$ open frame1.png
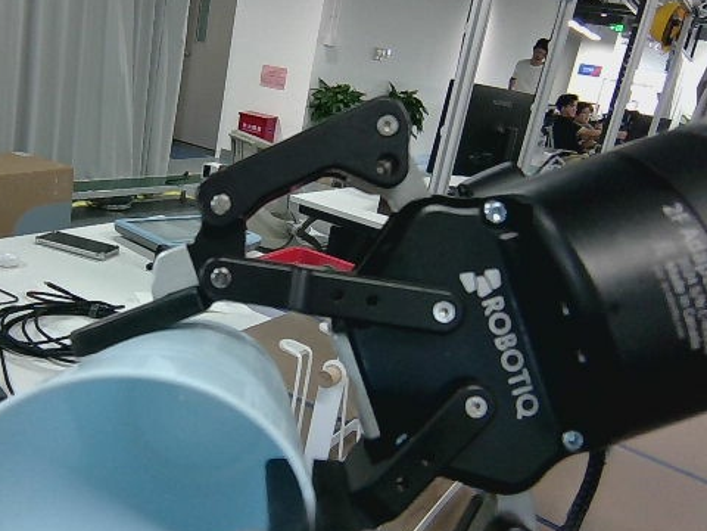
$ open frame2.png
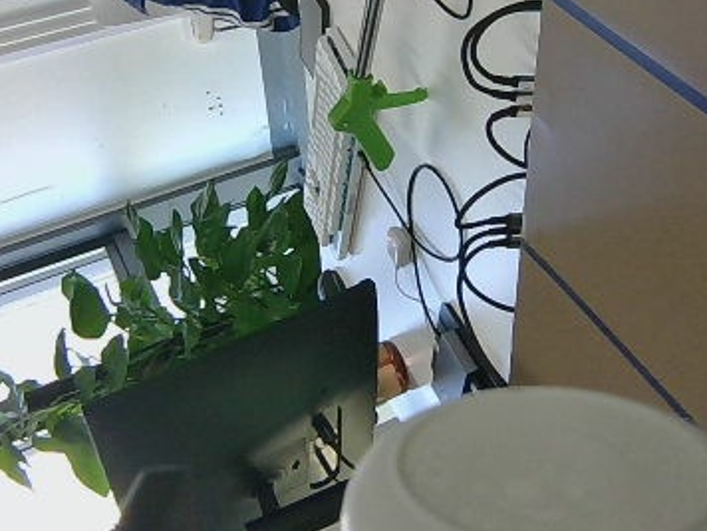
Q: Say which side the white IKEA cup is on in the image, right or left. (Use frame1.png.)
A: left
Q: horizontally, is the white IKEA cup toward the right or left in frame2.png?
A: right
